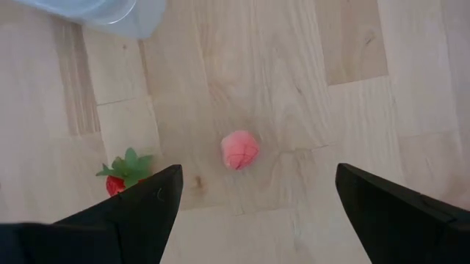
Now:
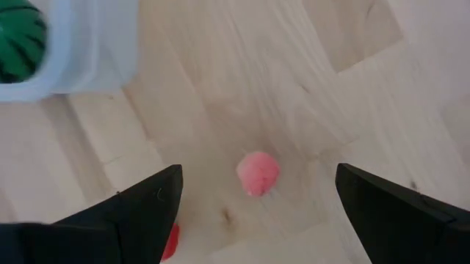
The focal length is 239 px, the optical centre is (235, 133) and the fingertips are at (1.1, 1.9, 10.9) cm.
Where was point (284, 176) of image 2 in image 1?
[259, 159]
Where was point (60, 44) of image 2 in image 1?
out of view
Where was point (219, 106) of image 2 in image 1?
[221, 83]
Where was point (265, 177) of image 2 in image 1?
[246, 153]
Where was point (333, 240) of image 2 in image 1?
[285, 225]
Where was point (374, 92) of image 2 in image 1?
[353, 111]
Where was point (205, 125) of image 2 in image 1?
[203, 95]
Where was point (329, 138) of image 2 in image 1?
[306, 139]
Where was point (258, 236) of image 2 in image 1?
[222, 206]
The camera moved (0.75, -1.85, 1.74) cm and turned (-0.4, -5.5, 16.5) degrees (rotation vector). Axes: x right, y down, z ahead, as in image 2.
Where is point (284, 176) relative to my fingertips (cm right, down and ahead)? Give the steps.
Same point in image 1: (259, 159)
Lens distortion: small
Corrected for the turn = (259, 159) rotated by (0.4, 5.5, -16.5) degrees = (288, 146)
Parallax in y = 146 - 176 = -30 px
Pixels from centre = 146 - 133 = 13 px
Depth = (focal length * move down - pixels from centre * move ahead) / parallax = (239 * (-1.85) - 13 * 1.74) / (-30) = (-442.15 - 22.62) / (-30) = -464.77 / (-30) = 15.5 cm
Right of the camera = (x - centre x) * depth / focal length = (284 - 235) * 15.5 / 239 = 3.2 cm
Down from the camera = (y - centre y) * depth / focal length = (176 - 133) * 15.5 / 239 = 2.8 cm
From the fingertips = (right, down, depth) - fingertips = (3.2, 2.8, 15.5) - (1.1, 1.9, 10.9) = (2.1, 0.9, 4.6) cm
Between the fingers? no
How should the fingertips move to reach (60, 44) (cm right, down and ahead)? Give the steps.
Same point in image 1: out of view, so can't triangulate
Depth by eye: about 9.2 cm
Right of the camera = (x - centre x) * depth / focal length = (60 - 235) * 9.2 / 239 = -6.7 cm
Down from the camera = (y - centre y) * depth / focal length = (44 - 133) * 9.2 / 239 = -3.4 cm
From the fingertips = (right, down, depth) - fingertips = (-6.7, -3.4, 9.2) - (1.1, 1.9, 10.9) = (-7.8, -5.3, -1.7) cm
Between the fingers? no
